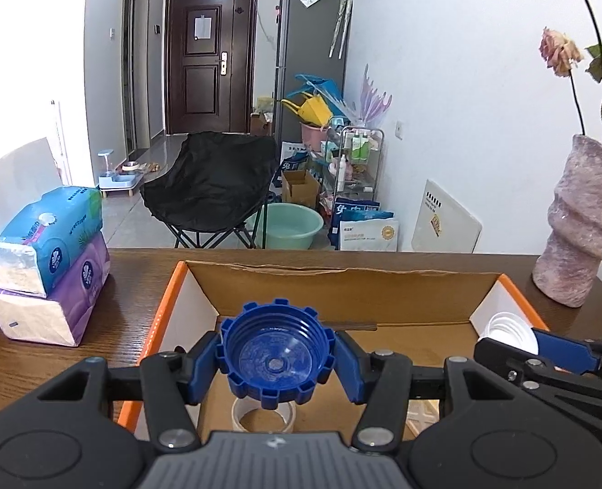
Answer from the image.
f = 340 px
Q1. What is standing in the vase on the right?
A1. A pale pink flower

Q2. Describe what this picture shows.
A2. A black gripper holds a blue notched cap above an open box on a table, with a folding chair, a basin and a door in the room behind.

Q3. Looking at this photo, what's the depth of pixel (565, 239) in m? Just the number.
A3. 0.371

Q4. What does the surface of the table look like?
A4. It is dark brown with a wood-grain pattern.

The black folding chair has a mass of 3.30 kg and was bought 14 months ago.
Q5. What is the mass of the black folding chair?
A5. 3.30 kg

